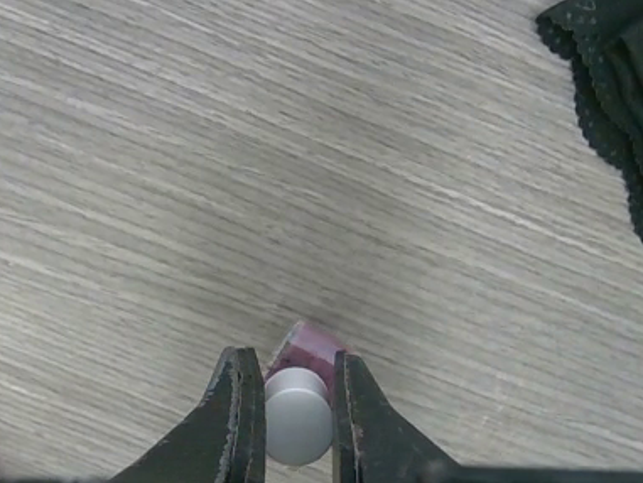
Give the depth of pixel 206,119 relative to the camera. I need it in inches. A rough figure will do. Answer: That's 8 in.
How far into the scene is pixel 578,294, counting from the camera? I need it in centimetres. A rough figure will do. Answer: Looks like 21 cm.
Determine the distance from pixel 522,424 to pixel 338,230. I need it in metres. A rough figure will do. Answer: ~0.08 m
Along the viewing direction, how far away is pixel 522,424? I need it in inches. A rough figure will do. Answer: The depth is 8 in.
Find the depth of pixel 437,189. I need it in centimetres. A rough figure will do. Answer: 20 cm from the camera.
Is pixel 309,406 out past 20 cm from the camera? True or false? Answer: false
